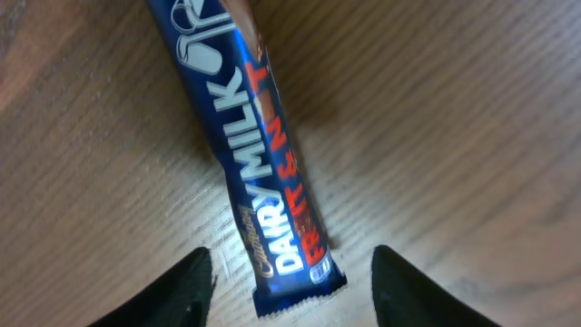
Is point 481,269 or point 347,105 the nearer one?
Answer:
Point 347,105.
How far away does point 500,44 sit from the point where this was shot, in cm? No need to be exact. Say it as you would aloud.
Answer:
Ten centimetres.
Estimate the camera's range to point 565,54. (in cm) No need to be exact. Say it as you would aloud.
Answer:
Ten centimetres.
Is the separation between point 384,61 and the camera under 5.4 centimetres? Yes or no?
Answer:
No.
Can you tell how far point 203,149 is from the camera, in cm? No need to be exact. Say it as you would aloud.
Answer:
Eleven centimetres.
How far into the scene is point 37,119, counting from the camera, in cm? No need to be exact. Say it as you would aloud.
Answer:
Ten centimetres.
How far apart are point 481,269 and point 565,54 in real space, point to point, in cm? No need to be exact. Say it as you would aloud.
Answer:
Ten centimetres.
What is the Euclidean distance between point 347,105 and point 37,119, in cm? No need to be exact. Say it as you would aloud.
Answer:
Eleven centimetres.
